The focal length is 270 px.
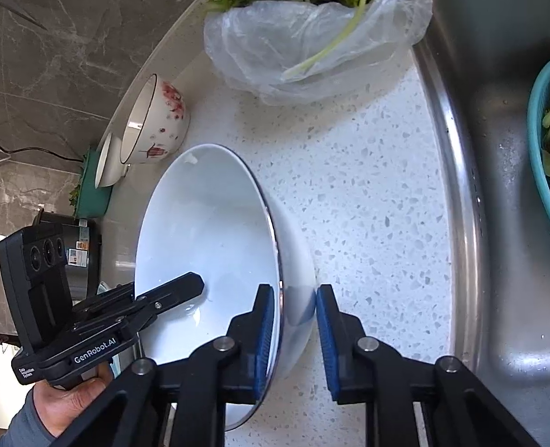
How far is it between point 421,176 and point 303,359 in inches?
4.99

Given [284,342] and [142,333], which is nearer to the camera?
[284,342]

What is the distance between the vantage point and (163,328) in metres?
0.191

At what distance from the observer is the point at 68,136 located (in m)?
0.547

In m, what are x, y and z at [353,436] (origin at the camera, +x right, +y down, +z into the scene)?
(0.044, 0.127, 0.121)

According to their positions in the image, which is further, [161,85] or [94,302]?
[161,85]

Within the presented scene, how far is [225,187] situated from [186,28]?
284mm

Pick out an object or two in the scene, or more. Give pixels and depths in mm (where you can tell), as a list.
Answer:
- red-patterned bowl [154, 123]: 257 mm
- steel sink [514, 249]
- large white bowl [202, 235]: 208 mm
- smaller white bowl [107, 163]: 439 mm

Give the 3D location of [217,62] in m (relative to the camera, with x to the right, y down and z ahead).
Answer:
(-0.041, -0.109, 0.160)

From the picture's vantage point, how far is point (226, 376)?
70mm

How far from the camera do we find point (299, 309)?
0.114 m

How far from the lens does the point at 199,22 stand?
0.284 metres

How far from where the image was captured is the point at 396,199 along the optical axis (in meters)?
0.129

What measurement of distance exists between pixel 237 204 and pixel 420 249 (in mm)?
123

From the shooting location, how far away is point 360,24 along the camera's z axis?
0.111 m

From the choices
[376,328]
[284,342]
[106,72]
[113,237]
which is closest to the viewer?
[284,342]

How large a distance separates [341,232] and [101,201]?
2.223 ft

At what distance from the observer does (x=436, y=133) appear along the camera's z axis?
0.388 ft
